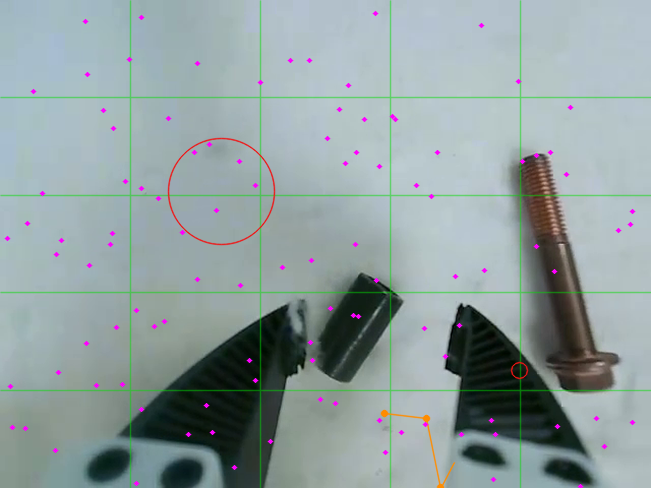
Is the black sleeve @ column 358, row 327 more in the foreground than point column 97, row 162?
Yes

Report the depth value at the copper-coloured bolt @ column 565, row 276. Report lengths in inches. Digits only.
6.1

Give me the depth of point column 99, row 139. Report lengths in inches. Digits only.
7.6

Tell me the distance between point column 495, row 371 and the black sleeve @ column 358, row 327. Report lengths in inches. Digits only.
2.5

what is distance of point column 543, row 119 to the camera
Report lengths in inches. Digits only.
6.4

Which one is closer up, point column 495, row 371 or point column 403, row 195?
point column 495, row 371

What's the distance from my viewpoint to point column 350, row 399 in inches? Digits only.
6.7

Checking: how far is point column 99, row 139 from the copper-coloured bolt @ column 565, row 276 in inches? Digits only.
7.4

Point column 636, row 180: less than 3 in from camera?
No

